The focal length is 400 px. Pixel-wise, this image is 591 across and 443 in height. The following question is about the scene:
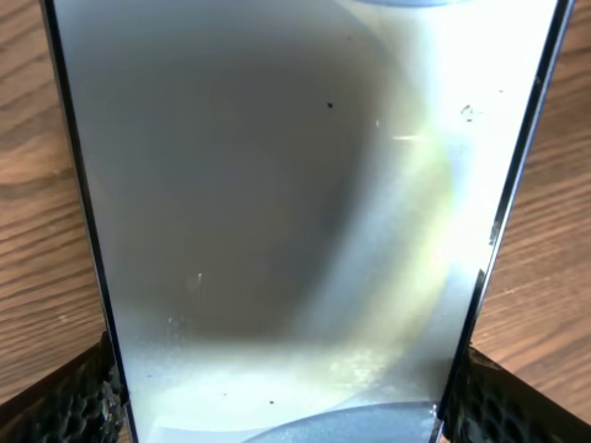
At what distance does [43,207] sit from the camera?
136 millimetres

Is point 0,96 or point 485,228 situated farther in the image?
point 0,96

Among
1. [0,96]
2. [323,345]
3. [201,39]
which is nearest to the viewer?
[201,39]

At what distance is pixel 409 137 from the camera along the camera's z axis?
6.9 centimetres

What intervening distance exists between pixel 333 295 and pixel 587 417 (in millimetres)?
233

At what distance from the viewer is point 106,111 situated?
0.215 feet

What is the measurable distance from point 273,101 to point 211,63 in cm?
1.1

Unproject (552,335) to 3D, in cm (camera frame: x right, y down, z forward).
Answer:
(12.6, 5.6, 19.6)

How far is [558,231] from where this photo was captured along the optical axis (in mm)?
173

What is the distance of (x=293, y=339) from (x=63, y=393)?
4.3 centimetres

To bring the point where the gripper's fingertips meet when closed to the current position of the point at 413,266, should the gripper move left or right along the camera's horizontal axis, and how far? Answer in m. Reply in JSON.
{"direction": "right", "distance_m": 0.025}

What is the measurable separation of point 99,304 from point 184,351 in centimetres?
8.7

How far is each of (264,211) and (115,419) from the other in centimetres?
5.9

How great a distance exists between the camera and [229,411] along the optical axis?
0.295 ft

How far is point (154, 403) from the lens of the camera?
0.294 feet

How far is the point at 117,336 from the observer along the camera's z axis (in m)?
0.082

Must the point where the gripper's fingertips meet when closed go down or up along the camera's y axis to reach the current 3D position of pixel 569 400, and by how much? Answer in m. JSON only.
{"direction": "down", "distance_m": 0.063}

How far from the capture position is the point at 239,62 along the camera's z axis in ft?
0.207

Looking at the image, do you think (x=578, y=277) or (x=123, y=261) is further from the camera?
(x=578, y=277)

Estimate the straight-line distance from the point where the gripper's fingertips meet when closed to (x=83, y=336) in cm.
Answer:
10.3

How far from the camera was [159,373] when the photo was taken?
3.40 inches

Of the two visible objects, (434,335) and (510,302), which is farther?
(510,302)

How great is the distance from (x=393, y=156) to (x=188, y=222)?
0.038 metres

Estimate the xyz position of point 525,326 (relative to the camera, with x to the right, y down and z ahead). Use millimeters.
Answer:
(109, 50, 191)

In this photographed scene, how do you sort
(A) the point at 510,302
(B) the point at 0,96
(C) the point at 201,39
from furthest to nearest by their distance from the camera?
(A) the point at 510,302, (B) the point at 0,96, (C) the point at 201,39

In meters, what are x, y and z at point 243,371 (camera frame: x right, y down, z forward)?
(-0.011, 0.032, 0.086)

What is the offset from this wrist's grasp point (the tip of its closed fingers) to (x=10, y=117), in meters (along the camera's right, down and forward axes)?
(-0.088, -0.067, 0.029)
